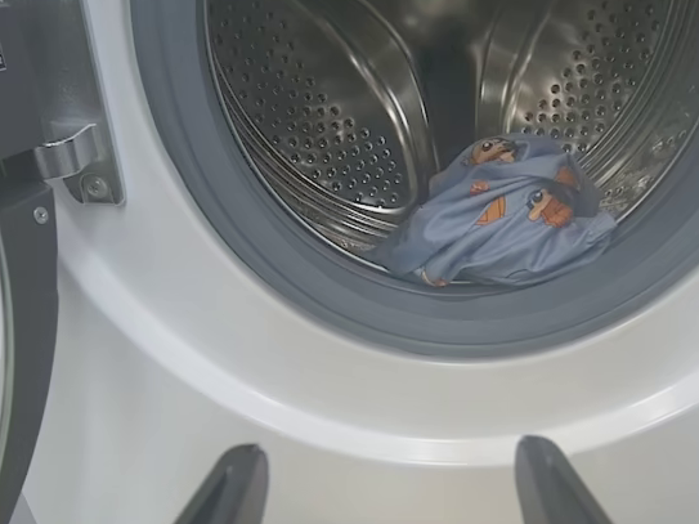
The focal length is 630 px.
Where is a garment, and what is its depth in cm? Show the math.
Position in the image: (507, 228)
Opposite edges: (432, 283), (577, 166)
Size in the image = √((577 - 432)² + (283 - 166)²) = 186 px
Actual size ≈ 12.0 cm
Depth = focal length × actual size / size in the image = 630 × 12.0 / 186 = 40.6 cm
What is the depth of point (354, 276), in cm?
38.2
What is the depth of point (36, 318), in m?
0.279
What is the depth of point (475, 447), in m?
0.422
